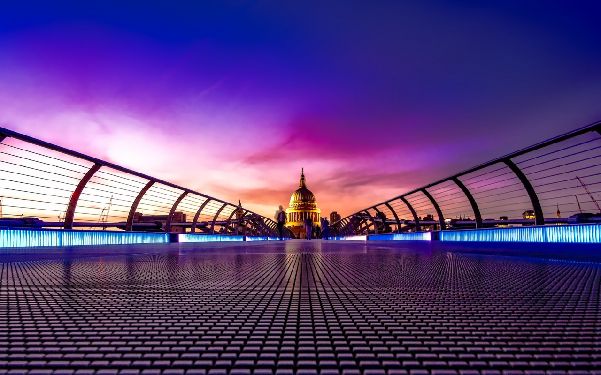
the curved steel support arm located at 528,190 camera range - 4.6 meters
